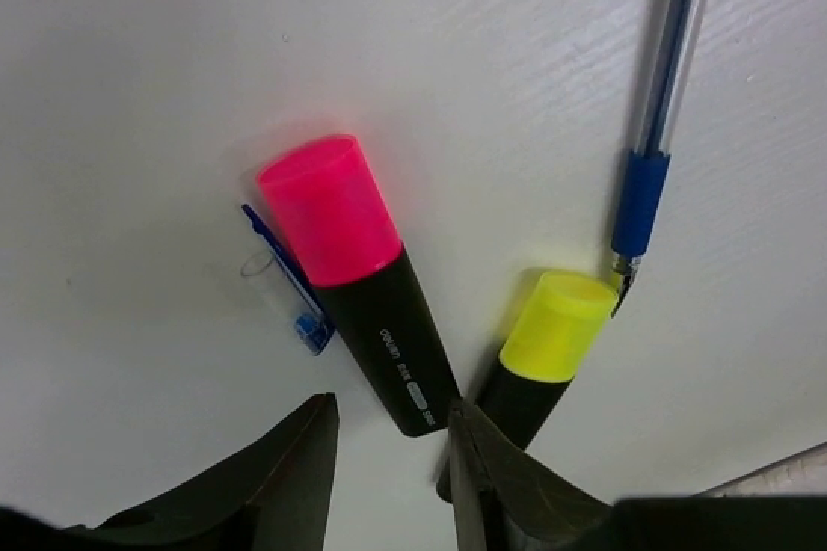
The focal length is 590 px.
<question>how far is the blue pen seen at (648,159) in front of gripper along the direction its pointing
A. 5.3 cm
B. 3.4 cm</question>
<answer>A.</answer>
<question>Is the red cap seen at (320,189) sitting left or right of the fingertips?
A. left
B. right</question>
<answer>A.</answer>
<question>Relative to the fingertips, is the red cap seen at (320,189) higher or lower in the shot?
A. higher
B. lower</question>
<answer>A.</answer>
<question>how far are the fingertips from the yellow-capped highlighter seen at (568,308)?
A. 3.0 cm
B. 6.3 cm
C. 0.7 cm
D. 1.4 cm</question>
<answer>B.</answer>
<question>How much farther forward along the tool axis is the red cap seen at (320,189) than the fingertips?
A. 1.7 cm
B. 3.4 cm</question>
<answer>B.</answer>
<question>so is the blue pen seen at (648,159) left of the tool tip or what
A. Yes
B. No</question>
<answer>B.</answer>
